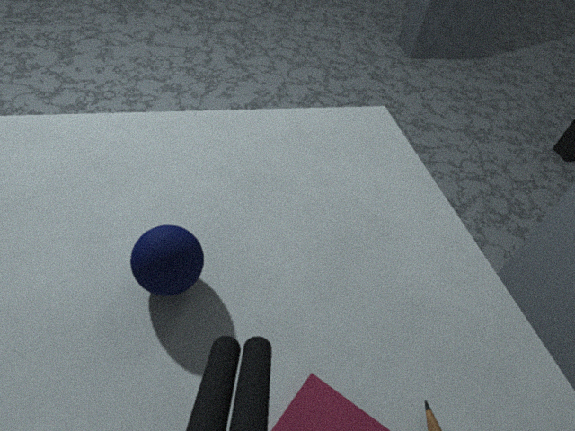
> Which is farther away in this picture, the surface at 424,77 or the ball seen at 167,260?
surface at 424,77
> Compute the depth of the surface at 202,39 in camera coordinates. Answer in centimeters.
222.9
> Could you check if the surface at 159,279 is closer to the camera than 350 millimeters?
yep
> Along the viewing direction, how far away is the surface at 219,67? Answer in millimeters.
2056
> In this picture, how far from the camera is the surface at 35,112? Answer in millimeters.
1650
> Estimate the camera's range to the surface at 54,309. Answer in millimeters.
234
